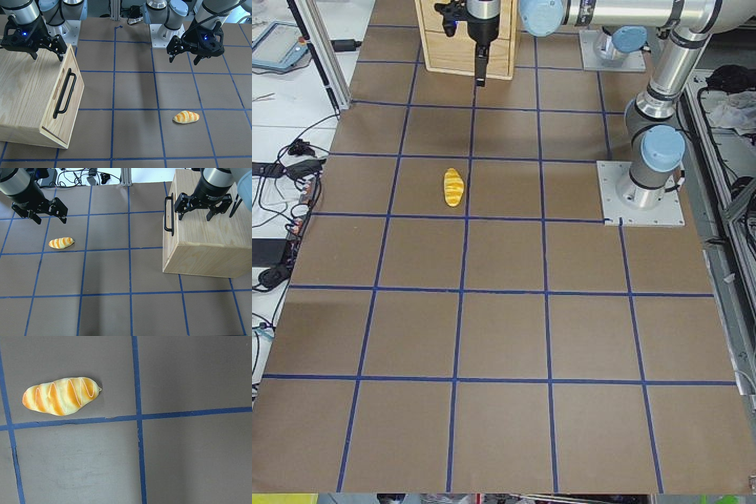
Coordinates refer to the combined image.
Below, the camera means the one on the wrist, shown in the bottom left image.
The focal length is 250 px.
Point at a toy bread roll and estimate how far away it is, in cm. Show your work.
Location: (60, 395)
Opposite edges: (24, 406), (100, 388)
Size in the image = sqrt((100 - 24)^2 + (406 - 388)^2) = 78 px
Physical size ≈ 13.6 cm
Distance from the camera = focal length * physical size / size in the image = 250 * 13.6 / 78 = 43.6 cm
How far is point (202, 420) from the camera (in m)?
0.48
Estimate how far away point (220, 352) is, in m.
0.45
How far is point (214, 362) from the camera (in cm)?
45.5
